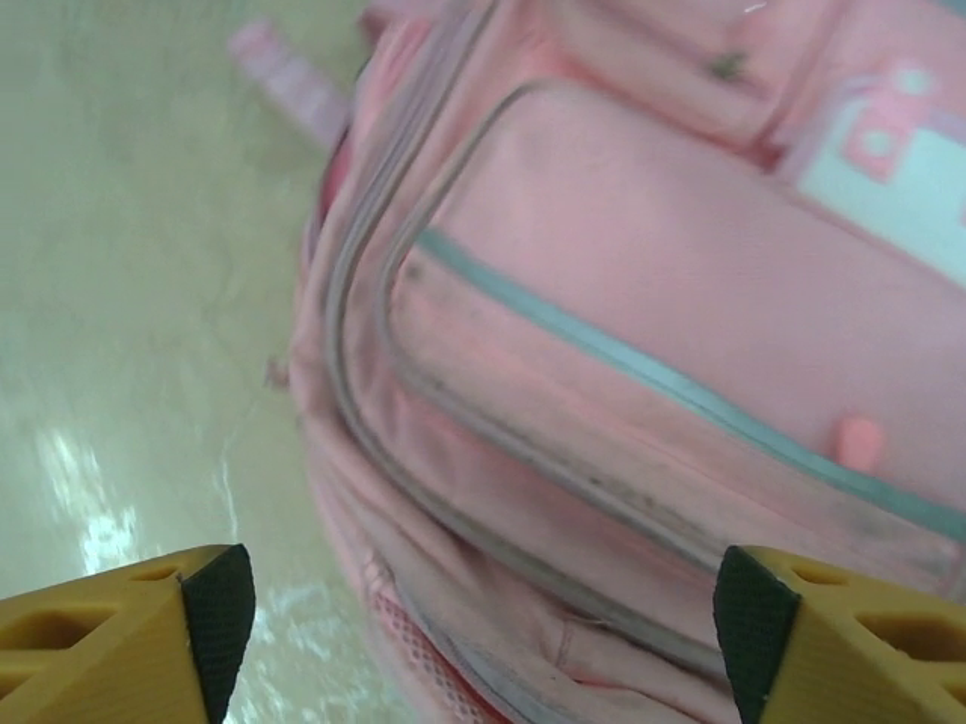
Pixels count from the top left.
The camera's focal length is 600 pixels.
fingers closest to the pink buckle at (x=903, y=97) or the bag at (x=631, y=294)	the bag
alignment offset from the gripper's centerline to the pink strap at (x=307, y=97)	left 8.9 centimeters / up 5.6 centimeters
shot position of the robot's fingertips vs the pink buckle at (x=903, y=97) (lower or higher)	lower
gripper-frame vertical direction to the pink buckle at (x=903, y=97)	up
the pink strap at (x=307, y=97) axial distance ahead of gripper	25.1 centimeters
